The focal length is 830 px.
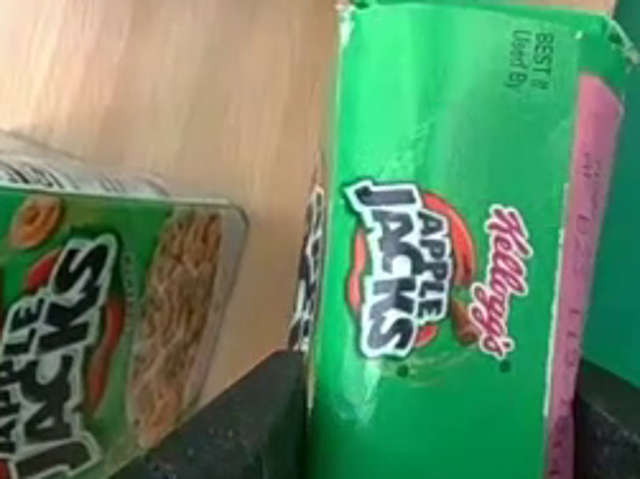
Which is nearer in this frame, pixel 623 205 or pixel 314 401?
pixel 314 401

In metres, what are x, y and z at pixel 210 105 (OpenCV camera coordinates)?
(-0.031, -0.038, 0.239)

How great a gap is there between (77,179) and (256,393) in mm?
96

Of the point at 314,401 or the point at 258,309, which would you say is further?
the point at 258,309

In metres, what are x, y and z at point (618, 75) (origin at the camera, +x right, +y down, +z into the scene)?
(0.033, -0.018, 0.089)

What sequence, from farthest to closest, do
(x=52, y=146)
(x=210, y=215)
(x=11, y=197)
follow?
(x=52, y=146) → (x=210, y=215) → (x=11, y=197)

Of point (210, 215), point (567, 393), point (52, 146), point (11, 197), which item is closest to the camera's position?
point (567, 393)

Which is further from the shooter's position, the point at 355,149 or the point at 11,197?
the point at 11,197

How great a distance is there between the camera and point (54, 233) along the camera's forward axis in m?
0.157

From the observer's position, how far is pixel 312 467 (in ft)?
0.297

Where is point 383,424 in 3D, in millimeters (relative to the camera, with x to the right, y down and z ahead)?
(7, 20, 88)

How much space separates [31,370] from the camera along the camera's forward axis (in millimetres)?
164

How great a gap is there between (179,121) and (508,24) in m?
0.167

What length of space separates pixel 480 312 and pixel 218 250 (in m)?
0.143

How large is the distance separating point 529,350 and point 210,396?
0.165 metres

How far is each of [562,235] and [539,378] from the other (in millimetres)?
15

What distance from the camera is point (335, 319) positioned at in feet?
0.300

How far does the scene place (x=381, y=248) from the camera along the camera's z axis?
3.49 inches

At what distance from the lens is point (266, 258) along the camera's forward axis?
0.234 m

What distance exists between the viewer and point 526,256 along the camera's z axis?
3.41 inches

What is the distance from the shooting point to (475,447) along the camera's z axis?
0.087 meters

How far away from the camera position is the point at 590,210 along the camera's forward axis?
3.49 inches

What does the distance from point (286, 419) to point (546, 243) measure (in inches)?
1.30
